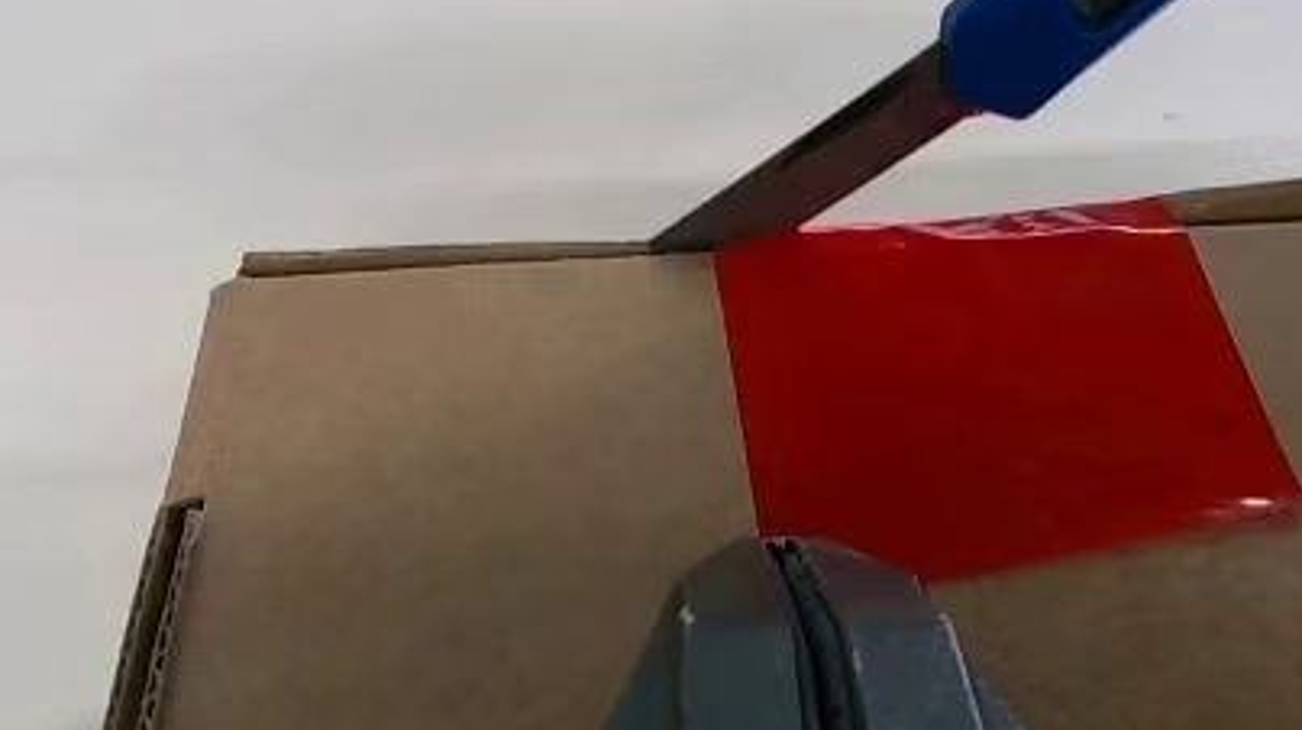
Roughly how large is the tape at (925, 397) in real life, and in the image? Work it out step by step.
Physical size ≈ 4.8 cm
Edge pixels: (744, 427), (1235, 347)
Size in pixels = sqrt((1235 - 744)^2 + (427 - 347)^2) = 497 px
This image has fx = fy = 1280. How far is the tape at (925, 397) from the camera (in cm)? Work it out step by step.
Distance from the camera = focal length * physical size / size in pixels = 1280 * 4.8 / 497 = 12.4 cm
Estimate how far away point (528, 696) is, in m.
0.10
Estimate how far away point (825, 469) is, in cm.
11.5
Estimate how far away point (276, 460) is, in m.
0.12
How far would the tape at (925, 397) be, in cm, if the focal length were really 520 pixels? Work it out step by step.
Distance from the camera = focal length * physical size / size in pixels = 520 * 4.8 / 497 = 5.0 cm
